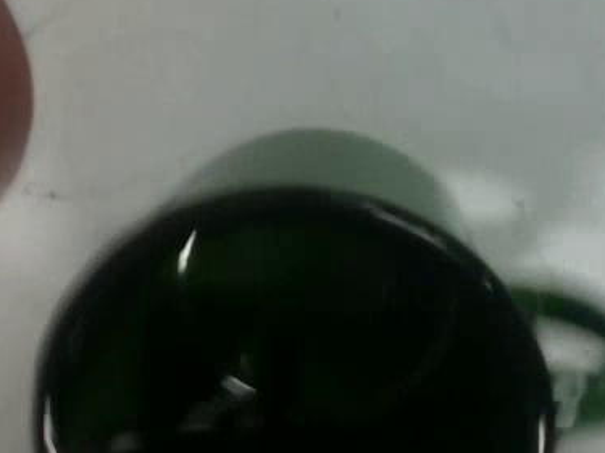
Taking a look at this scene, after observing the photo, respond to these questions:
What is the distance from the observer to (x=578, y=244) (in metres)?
0.24

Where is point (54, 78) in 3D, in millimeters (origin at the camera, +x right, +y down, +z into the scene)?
(-60, -36, 239)

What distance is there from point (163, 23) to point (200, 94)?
1.9 centimetres

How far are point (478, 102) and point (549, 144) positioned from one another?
0.067ft

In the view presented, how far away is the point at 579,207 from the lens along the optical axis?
0.791 ft

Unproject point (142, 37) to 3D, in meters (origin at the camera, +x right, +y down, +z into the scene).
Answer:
(-0.038, -0.046, 0.235)

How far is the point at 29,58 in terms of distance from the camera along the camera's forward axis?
0.781ft

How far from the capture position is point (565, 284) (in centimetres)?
24.8

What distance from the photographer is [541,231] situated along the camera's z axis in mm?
243

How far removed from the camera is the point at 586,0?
22.6 cm

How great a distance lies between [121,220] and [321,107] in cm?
5.9

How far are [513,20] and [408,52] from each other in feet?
0.09

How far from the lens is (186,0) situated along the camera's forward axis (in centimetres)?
23.2

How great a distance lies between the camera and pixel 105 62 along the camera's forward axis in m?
0.24

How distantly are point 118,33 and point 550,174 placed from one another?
0.364 ft

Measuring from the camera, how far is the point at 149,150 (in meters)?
0.24

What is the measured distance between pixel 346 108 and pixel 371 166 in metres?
0.02

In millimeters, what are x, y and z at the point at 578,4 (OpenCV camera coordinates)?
(65, -52, 226)
